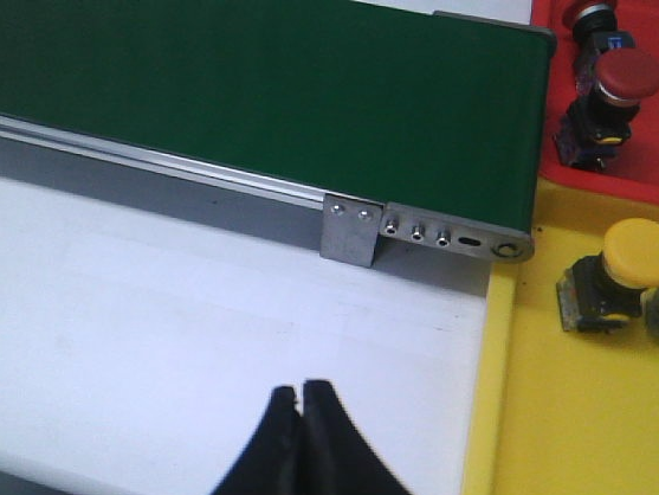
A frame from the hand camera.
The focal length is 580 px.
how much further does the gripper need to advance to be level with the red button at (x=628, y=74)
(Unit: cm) 26.4 cm
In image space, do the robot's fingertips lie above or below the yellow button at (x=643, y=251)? below
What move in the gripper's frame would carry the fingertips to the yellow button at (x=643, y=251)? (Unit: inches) right 6.5 in, down 0.9 in and forward 7.0 in
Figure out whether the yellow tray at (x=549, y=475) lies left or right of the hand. right
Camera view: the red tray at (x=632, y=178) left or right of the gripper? right
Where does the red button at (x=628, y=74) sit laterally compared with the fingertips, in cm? right 18.8 cm
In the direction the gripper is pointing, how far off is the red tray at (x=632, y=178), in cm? 29.9 cm
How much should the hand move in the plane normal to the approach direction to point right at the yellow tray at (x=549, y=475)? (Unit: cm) right 13.0 cm and down 14.1 cm
